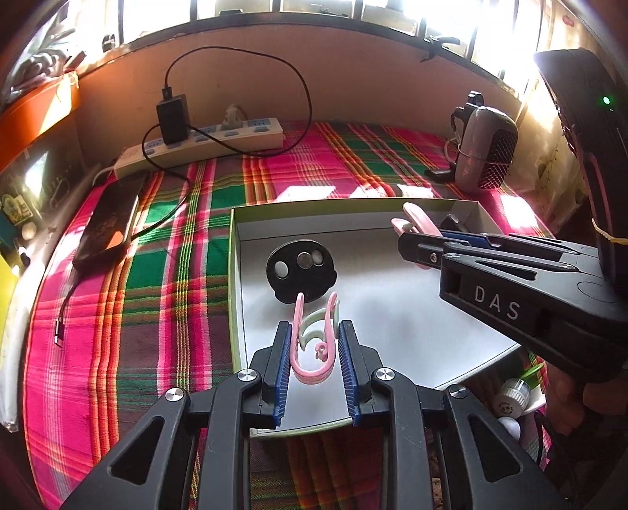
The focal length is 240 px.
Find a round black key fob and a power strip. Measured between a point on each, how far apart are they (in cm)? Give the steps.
Round black key fob: pixel (299, 266), depth ~ 15.3 cm
Power strip: pixel (262, 133), depth ~ 28.4 cm
Difference across the image ~ 18.8 cm
Depth difference = 28.4 - 15.3 = 13.1 cm
Straight-line distance = sqrt(difference across the image**2 + depth difference**2) = sqrt(18.8**2 + 13.1**2) = 22.9 cm
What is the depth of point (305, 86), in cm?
33.2
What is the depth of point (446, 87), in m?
0.355
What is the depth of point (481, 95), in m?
0.222
